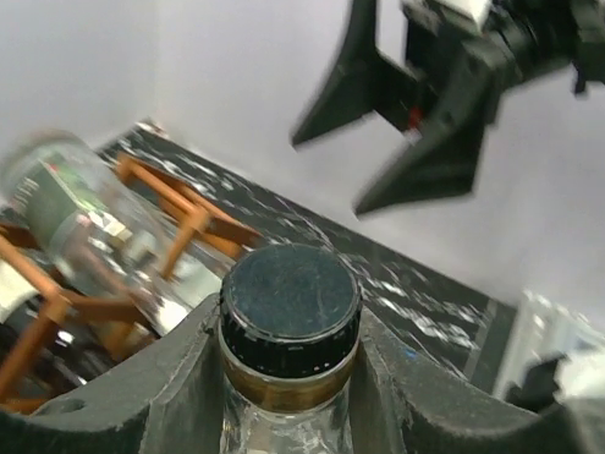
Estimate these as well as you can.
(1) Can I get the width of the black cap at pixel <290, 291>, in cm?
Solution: About 2.8 cm.
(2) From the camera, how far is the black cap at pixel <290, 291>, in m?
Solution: Looks like 0.107 m.
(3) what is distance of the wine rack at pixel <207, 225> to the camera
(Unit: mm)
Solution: Roughly 507 mm from the viewpoint.
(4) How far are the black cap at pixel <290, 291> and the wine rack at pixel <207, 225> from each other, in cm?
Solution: Approximately 40.9 cm.
